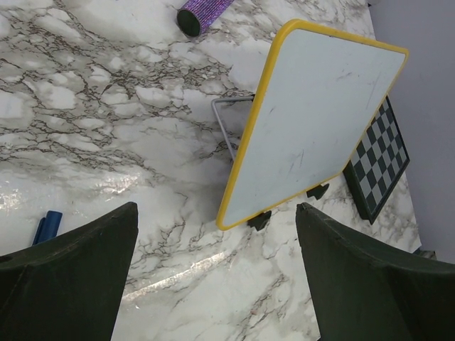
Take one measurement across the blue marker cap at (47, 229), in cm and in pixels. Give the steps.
Real span ≈ 1.4 cm
Endpoints: (38, 226), (56, 232)
Span in pixels = sqrt((56 - 38)^2 + (232 - 226)^2) = 19 px
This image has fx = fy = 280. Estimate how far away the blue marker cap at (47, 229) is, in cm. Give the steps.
Distance from the camera = focal length * real span / span in pixels = 280 * 1.4 / 19 = 20.6 cm
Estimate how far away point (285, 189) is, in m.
0.355
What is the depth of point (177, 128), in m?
0.319
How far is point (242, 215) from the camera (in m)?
0.312
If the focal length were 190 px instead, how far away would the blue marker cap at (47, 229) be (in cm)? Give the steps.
Distance from the camera = focal length * real span / span in pixels = 190 * 1.4 / 19 = 14.0 cm
